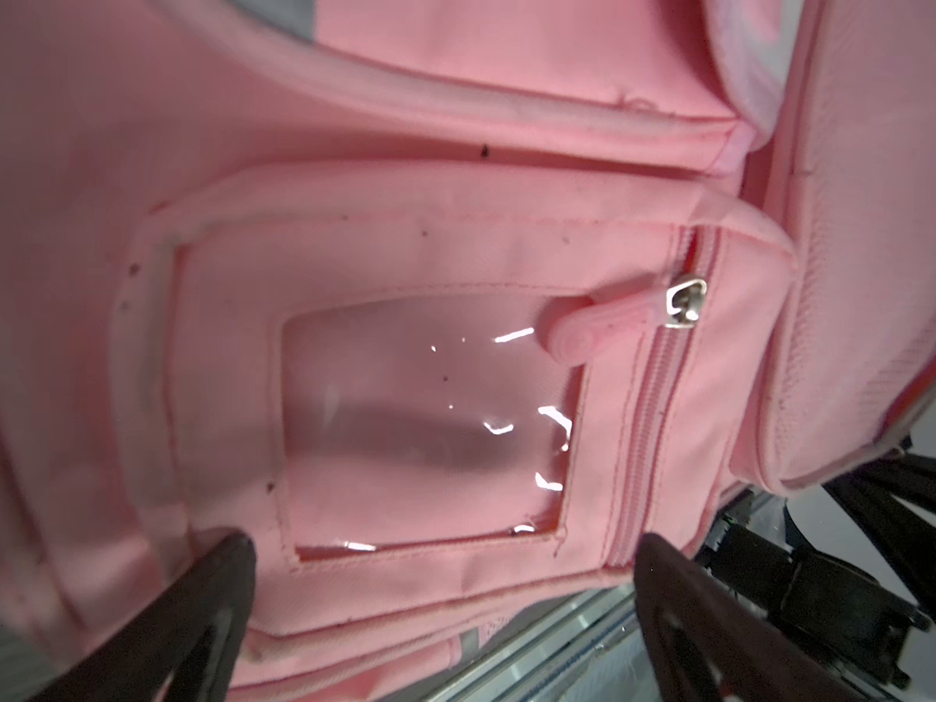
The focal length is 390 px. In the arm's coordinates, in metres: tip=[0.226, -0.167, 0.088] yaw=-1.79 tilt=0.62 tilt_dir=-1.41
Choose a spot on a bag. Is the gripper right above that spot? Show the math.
Bag: pixel (386, 286)
Where the gripper would land: (397, 518)
Offset right in the picture ≈ -0.004 m
Offset up in the picture ≈ 0.061 m
Picture right, in the arm's axes = (cos(yaw), sin(yaw)) = (cos(-1.79), sin(-1.79)) = (-0.217, -0.976)
Picture up, in the arm's axes = (-sin(yaw), cos(yaw)) = (0.976, -0.217)
Move = offset right * picture right + offset up * picture up = -0.004 * (-0.217, -0.976) + 0.061 * (0.976, -0.217) = (0.060, -0.009) m
Goal = tip + move = (0.226, -0.167) + (0.060, -0.009) = (0.286, -0.176) m
Length of the move = sqrt(0.060^2 + (-0.009)^2) = 0.061 m
Lined up (within 0.02 m)? 0.061 >= 0.02, so no
